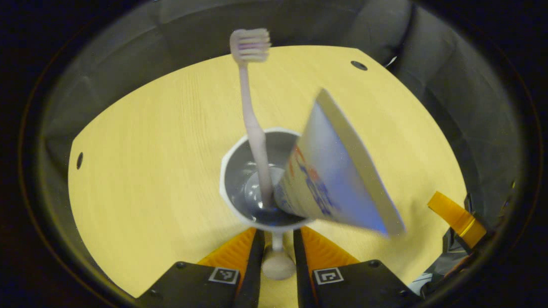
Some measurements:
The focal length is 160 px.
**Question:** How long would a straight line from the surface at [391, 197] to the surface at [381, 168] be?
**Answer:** ~5.8 cm.

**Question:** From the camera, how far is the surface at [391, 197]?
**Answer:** ~19.7 cm.

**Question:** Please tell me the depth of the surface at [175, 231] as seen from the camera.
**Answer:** ~16.3 cm.

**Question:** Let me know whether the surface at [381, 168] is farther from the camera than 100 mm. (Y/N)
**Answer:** Y.

